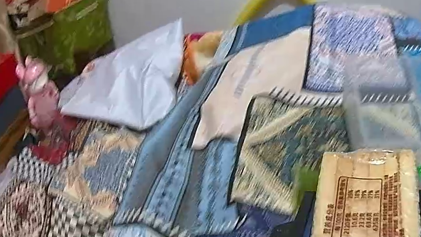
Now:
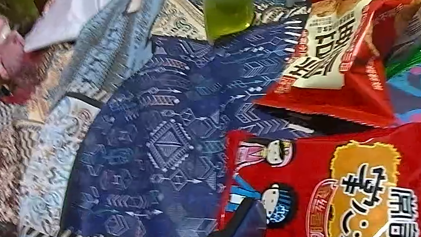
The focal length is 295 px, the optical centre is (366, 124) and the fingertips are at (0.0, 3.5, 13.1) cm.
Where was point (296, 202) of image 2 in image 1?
out of view
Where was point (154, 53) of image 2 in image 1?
[241, 222]
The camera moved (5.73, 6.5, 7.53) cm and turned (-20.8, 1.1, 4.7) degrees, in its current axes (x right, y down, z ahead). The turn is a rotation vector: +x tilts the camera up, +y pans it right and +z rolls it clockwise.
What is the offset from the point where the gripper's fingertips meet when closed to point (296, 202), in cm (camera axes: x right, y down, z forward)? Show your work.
In image 1: out of view, so can't triangulate
Depth ≈ 11.2 cm
Right of the camera ≈ -2.8 cm
Down from the camera ≈ 3.1 cm
Offset = (right, down, depth) − fingertips = (-2.8, 3.1, 11.2) − (0.0, 3.5, 13.1) = (-2.8, -0.4, -1.9) cm
Would the fingertips close on that exact spot? maybe
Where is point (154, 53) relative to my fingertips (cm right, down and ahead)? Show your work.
In image 1: (241, 222)
Lens distortion: too large to triangulate
Depth ≈ 19.2 cm
Right of the camera ≈ -17.5 cm
Down from the camera ≈ -5.8 cm
Offset = (right, down, depth) − fingertips = (-17.5, -5.8, 19.2) − (0.0, 3.5, 13.1) = (-17.5, -9.3, 6.1) cm
Would the fingertips close on that exact spot? no
